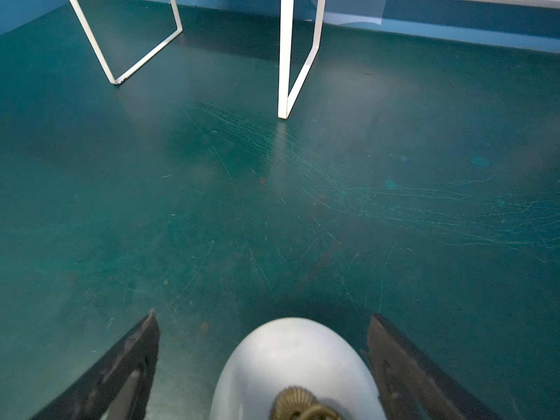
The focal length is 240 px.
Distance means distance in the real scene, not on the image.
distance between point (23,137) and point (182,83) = 23.6cm
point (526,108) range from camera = 36.6cm
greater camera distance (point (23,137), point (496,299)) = Point (23,137)
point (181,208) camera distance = 24.7cm
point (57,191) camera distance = 24.7cm
